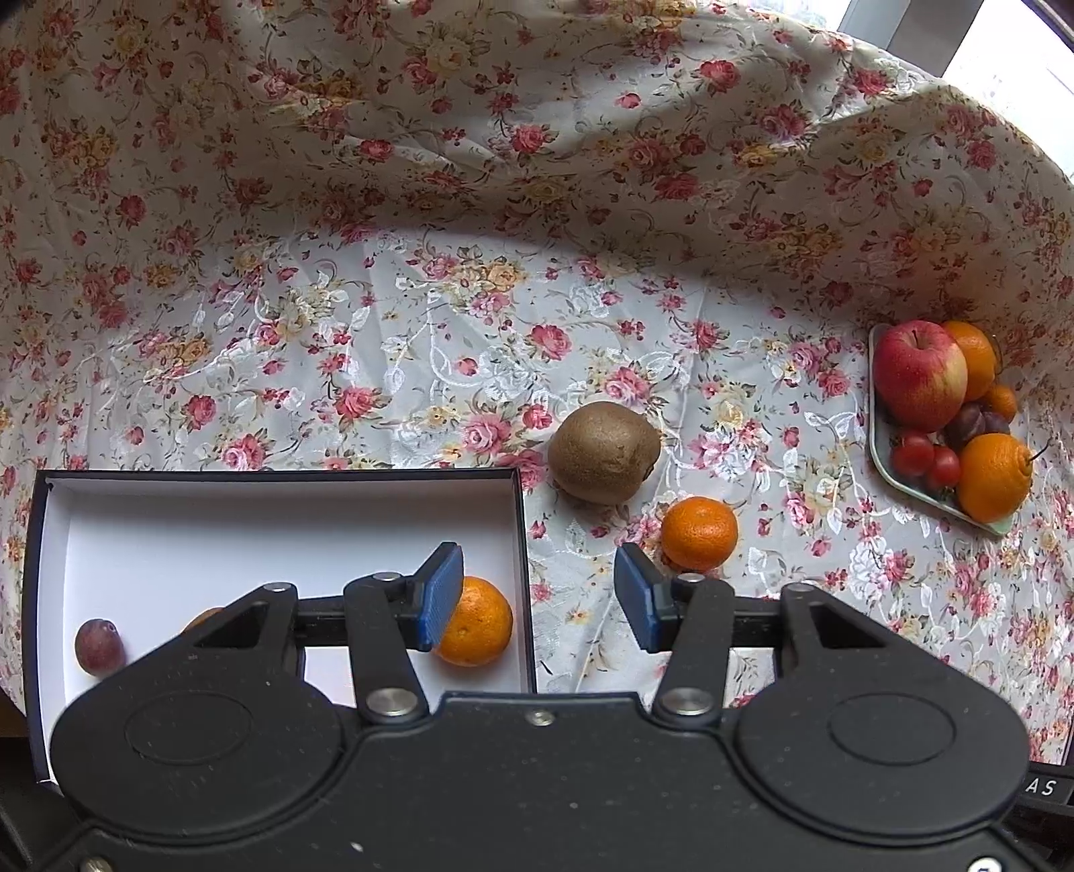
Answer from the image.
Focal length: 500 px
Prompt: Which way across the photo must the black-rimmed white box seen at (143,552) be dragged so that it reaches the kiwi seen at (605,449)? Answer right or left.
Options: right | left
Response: right

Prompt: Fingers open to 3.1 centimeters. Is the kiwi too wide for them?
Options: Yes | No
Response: Yes

